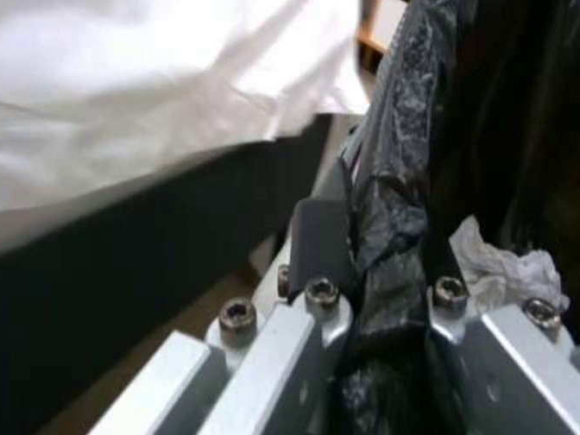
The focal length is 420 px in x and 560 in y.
- camera to the spot at pixel 444,353 longer than camera to the spot at pixel 320,81? Yes or no?
= no
- Tell me the distance from the viewpoint to the spot at pixel 570,229. Give it in centimeters.
= 20.9
- Is the camera more than 46 centimetres away from the spot at pixel 31,147? Yes or no?
= no
